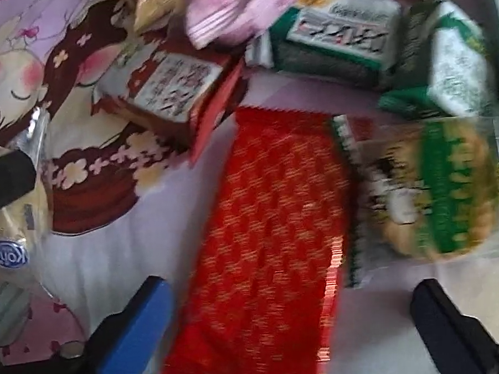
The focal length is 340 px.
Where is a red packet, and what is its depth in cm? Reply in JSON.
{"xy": [253, 338], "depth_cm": 11.0}
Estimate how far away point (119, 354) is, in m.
0.072
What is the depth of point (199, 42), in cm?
9.4
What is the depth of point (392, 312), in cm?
11.6
